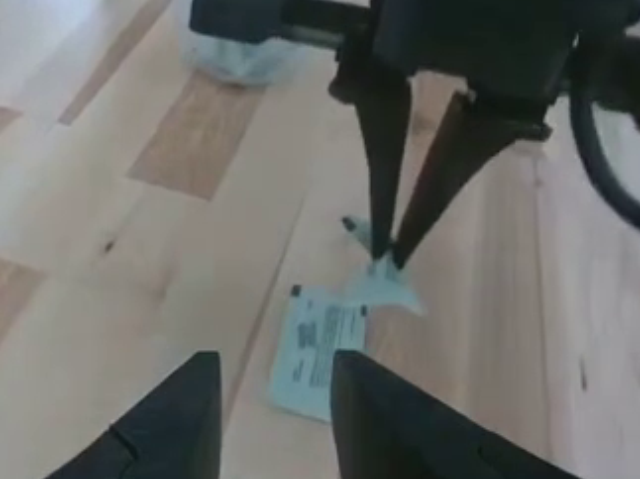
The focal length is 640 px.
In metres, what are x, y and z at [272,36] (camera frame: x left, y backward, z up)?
(0.018, -0.230, 0.072)

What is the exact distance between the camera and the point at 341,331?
10.90 inches

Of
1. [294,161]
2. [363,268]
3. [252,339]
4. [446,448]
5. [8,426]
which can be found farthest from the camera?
[294,161]

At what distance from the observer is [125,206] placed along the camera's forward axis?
304 millimetres

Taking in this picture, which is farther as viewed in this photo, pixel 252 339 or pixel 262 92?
pixel 262 92

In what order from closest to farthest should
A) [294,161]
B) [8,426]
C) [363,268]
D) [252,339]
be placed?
[8,426], [252,339], [363,268], [294,161]

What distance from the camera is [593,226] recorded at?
37.0cm

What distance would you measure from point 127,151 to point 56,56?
102mm

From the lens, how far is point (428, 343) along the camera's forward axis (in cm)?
28.6

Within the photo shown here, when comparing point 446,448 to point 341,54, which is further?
point 341,54

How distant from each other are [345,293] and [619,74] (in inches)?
5.28

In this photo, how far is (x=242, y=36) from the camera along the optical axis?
0.229 metres

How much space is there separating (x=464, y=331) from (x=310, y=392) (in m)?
0.082

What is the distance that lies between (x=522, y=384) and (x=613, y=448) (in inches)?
1.56

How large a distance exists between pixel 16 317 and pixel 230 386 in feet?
0.302

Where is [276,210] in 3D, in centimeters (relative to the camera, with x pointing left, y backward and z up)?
(2.3, -32.4, 1.4)

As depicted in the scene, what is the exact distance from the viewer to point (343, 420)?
3.86 inches

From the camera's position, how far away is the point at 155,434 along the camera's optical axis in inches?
2.79

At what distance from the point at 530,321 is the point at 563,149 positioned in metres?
0.152

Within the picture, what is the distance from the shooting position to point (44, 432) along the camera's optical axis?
0.707 ft

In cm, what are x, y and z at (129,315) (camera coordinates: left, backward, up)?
(8.0, -26.0, -3.2)

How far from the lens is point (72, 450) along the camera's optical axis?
214 millimetres

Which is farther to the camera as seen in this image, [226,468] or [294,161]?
[294,161]
